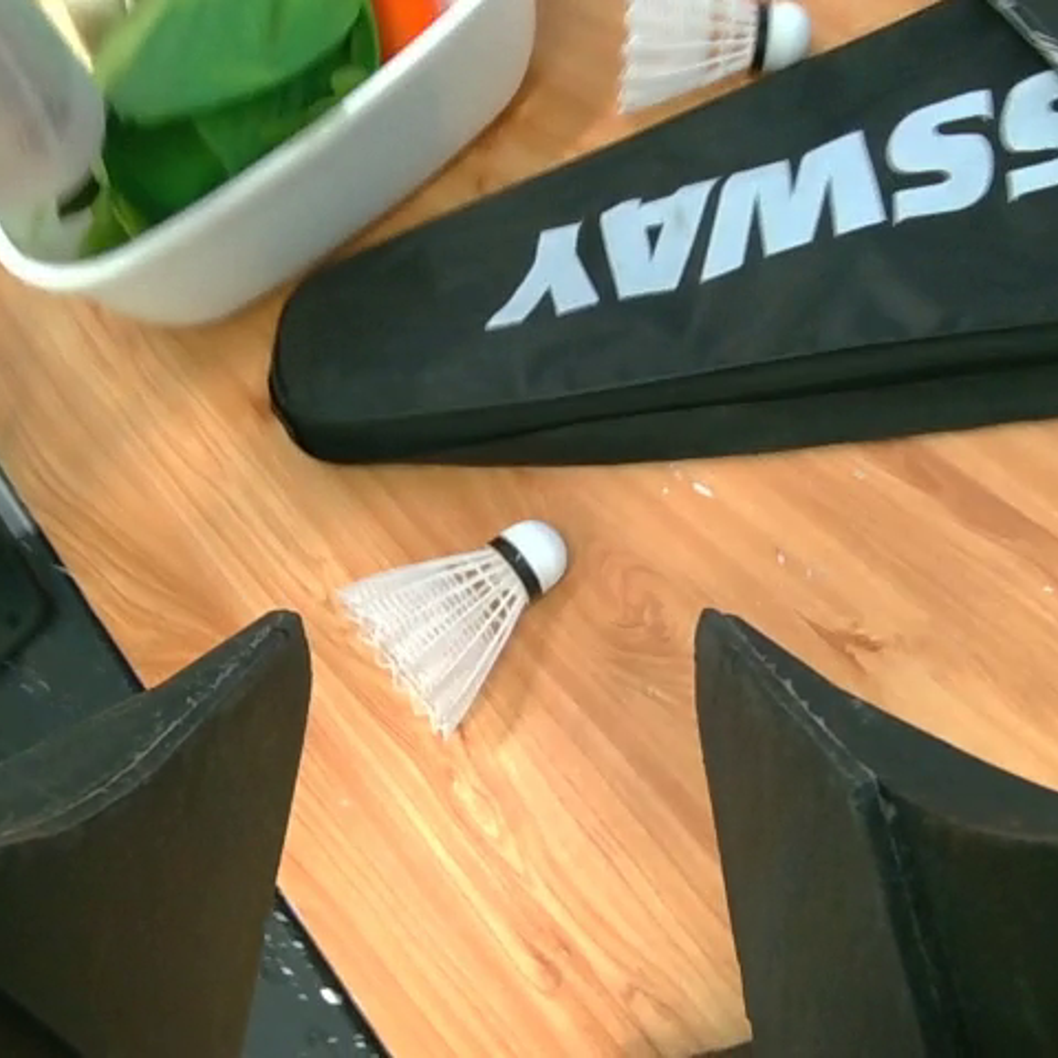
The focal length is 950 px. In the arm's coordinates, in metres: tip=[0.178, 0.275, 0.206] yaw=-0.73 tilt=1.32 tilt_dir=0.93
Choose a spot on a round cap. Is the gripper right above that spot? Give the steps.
Round cap: at (534, 538)
Going straight down, the gripper lands at: (667, 800)
Error right in the picture ≈ -0.036 m
Error up in the picture ≈ 0.087 m
Picture right, in the arm's axes = (cos(yaw), sin(yaw)) = (cos(-0.73), sin(-0.73)) = (0.745, -0.667)
Picture up, in the arm's axes = (-sin(yaw), cos(yaw)) = (0.667, 0.745)
Move = error right * picture right + error up * picture up = -0.036 * (0.745, -0.667) + 0.087 * (0.667, 0.745) = (0.031, 0.089) m
New position = tip + move = (0.178, 0.275) + (0.031, 0.089) = (0.209, 0.364) m
Distance to move = sqrt(0.031^2 + 0.089^2) = 0.094 m
Lined up (within 0.02 m)? 0.094 >= 0.02, so no
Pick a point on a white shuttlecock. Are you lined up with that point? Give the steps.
White shuttlecock: at (437, 611)
Going straight down, the gripper lands at: (667, 800)
Error right in the picture ≈ -0.063 m
Error up in the picture ≈ 0.057 m
Picture right, in the arm's axes = (cos(yaw), sin(yaw)) = (cos(-0.73), sin(-0.73)) = (0.745, -0.667)
Picture up, in the arm's axes = (-sin(yaw), cos(yaw)) = (0.667, 0.745)
Move = error right * picture right + error up * picture up = -0.063 * (0.745, -0.667) + 0.057 * (0.667, 0.745) = (-0.009, 0.084) m
New position = tip + move = (0.178, 0.275) + (-0.009, 0.084) = (0.169, 0.359) m
Distance to move = sqrt((-0.009)^2 + 0.084^2) = 0.084 m
Lined up (within 0.02 m)? 0.084 >= 0.02, so no
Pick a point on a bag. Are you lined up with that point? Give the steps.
Bag: at (871, 254)
Going straight down, the gripper lands at: (667, 800)
Error right in the picture ≈ 0.091 m
Error up in the picture ≈ 0.185 m
Picture right, in the arm's axes = (cos(yaw), sin(yaw)) = (cos(-0.73), sin(-0.73)) = (0.745, -0.667)
Picture up, in the arm's axes = (-sin(yaw), cos(yaw)) = (0.667, 0.745)
Move = error right * picture right + error up * picture up = 0.091 * (0.745, -0.667) + 0.185 * (0.667, 0.745) = (0.191, 0.077) m
New position = tip + move = (0.178, 0.275) + (0.191, 0.077) = (0.369, 0.352) m
Distance to move = sqrt(0.191^2 + 0.077^2) = 0.206 m
Lined up (within 0.02 m)? 0.206 >= 0.02, so no
